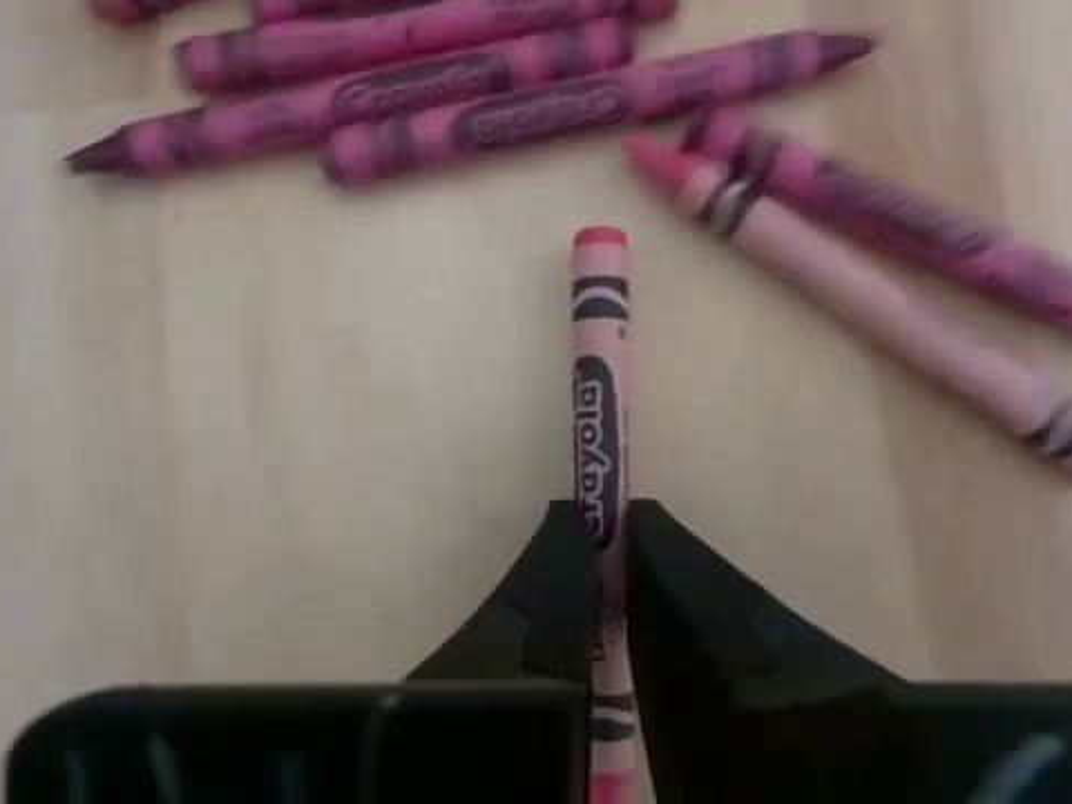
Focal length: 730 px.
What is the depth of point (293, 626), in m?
0.105
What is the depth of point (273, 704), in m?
0.034
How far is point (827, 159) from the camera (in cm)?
11.0
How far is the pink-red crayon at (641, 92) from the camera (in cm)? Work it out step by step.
Actual size ≈ 8.7 cm
Edges: (322, 162), (872, 42)
Size in pixels = √((872 - 322)² + (162 - 42)²) = 563 px
Distance = focal length × actual size / size in pixels = 730 × 8.7 / 563 = 11.3 cm
